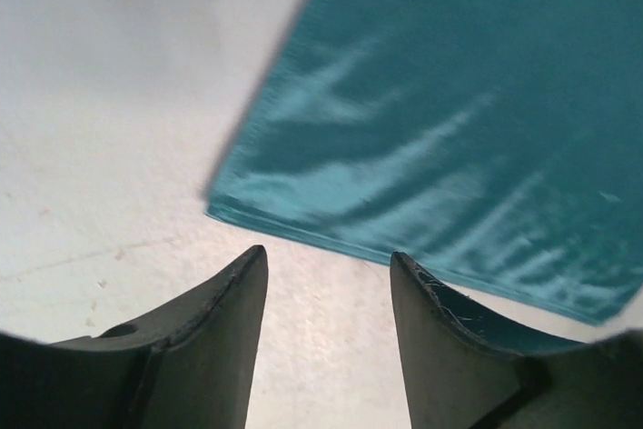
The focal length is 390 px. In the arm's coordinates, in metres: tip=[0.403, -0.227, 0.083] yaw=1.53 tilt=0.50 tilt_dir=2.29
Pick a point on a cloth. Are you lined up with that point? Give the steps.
Cloth: pixel (488, 156)
Going straight down, the gripper lands at: (278, 184)
Error right in the image: about 0.134 m
Error up in the image: about -0.004 m
Image right, in the arm's axes = (cos(yaw), sin(yaw)) = (cos(1.53), sin(1.53)) = (0.041, 0.999)
Image up, in the arm's axes = (-sin(yaw), cos(yaw)) = (-0.999, 0.041)
Move = error right * image right + error up * image up = 0.134 * (0.041, 0.999) + (-0.004) * (-0.999, 0.041) = (0.009, 0.134) m
New position = tip + move = (0.403, -0.227) + (0.009, 0.134) = (0.412, -0.093) m
Length of the move = sqrt(0.009^2 + 0.134^2) = 0.134 m
Lined up (within 0.02 m)? 0.134 >= 0.02, so no
